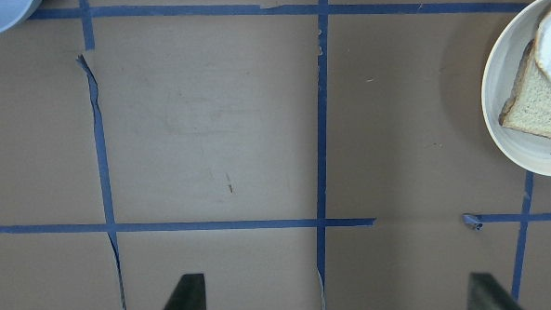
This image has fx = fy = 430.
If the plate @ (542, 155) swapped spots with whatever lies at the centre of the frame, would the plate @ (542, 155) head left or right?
Left.
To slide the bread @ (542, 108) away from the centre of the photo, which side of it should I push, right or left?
Left.
